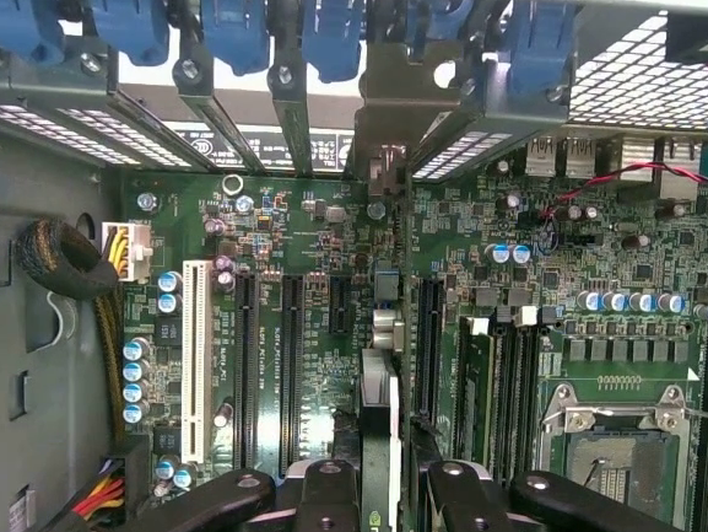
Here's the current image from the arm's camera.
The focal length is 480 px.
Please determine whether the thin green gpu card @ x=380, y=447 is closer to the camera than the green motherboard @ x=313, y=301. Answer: Yes
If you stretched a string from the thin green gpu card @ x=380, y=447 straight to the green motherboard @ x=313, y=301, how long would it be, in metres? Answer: ~0.094 m
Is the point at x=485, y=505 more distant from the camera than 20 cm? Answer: No
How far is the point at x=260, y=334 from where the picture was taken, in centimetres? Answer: ~21.6 cm
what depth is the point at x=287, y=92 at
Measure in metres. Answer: ~0.108 m
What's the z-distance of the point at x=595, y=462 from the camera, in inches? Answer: ~8.9 in
